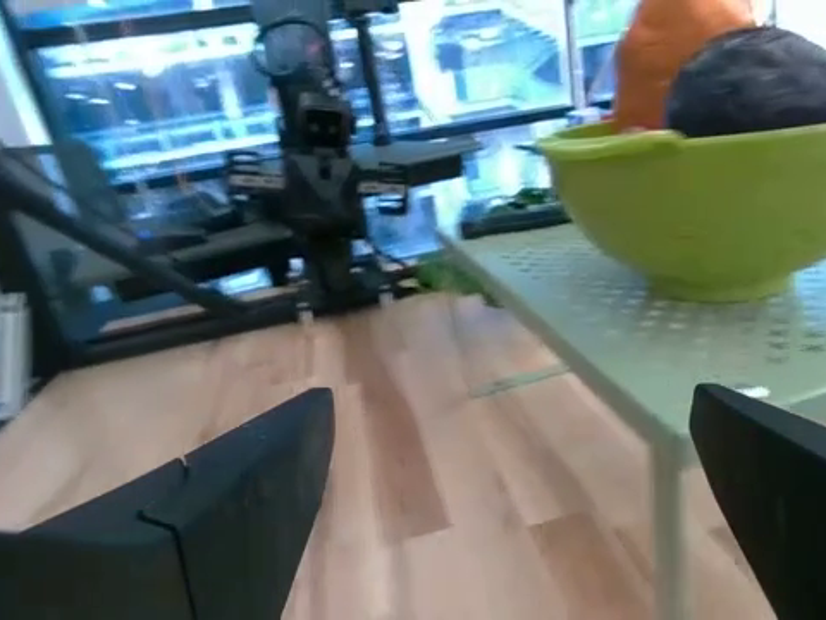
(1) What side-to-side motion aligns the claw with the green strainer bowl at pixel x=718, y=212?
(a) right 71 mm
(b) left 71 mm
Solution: (a) right 71 mm
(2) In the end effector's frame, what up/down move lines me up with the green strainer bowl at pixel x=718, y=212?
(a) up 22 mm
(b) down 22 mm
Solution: (a) up 22 mm
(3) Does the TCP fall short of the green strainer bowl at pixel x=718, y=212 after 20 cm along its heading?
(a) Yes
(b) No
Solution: (b) No
